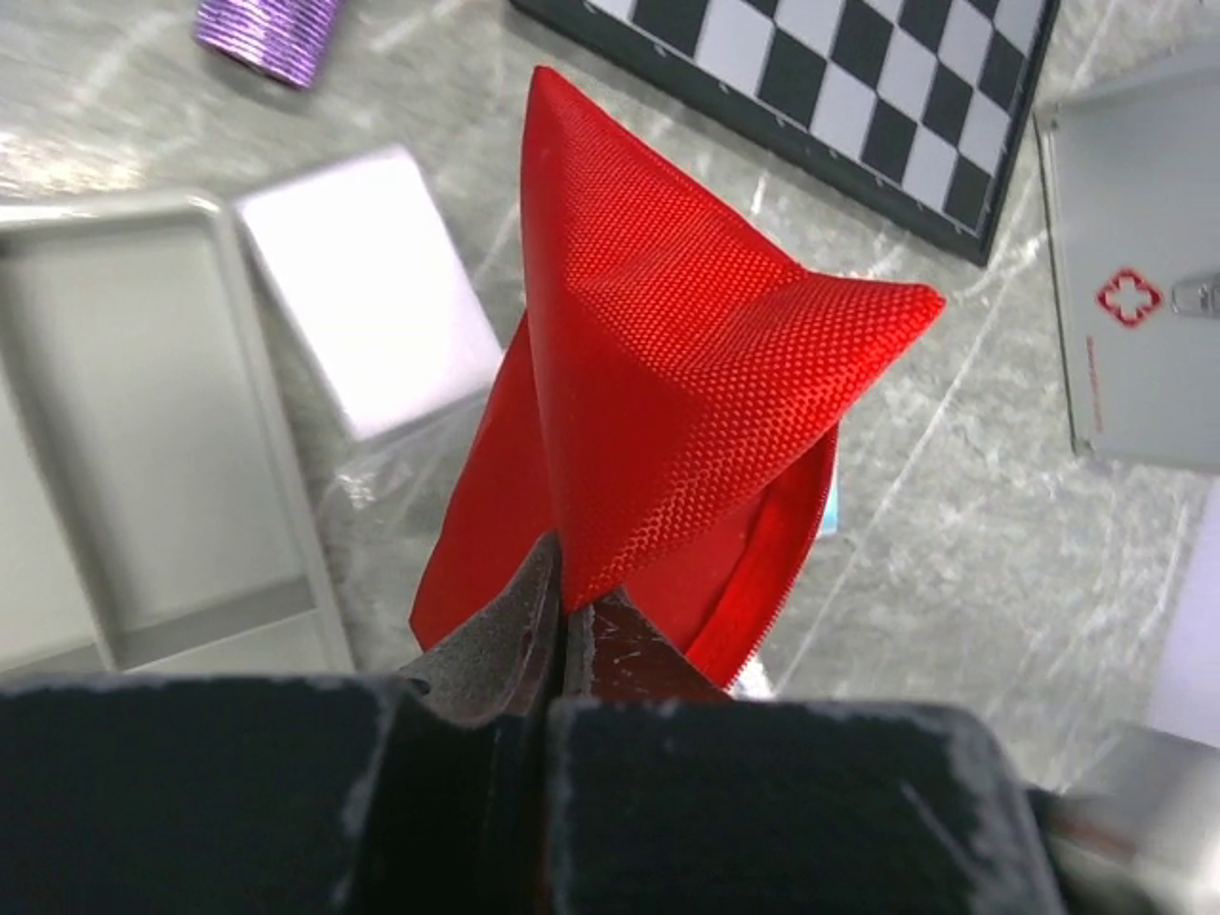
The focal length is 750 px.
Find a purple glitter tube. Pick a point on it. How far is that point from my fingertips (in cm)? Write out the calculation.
Where the fingertips would meet: at (577, 551), depth ≈ 14.9 cm
Purple glitter tube: at (277, 37), depth ≈ 23.2 cm
Forward = object depth - fingertip depth = 23.2 - 14.9 = 8.3 cm
Right of the fingertips ≈ -9.8 cm
Down from the fingertips ≈ -15.1 cm
Distance = √(forward² + right² + down²) = √(8.3² + (-9.8)² + (-15.1)²) = 19.8 cm
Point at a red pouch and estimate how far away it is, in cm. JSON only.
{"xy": [683, 372], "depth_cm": 10.5}
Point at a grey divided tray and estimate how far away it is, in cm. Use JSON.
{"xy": [159, 542], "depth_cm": 26.9}
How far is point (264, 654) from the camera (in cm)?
29.4
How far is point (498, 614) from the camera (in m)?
0.100
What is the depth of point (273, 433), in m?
0.255
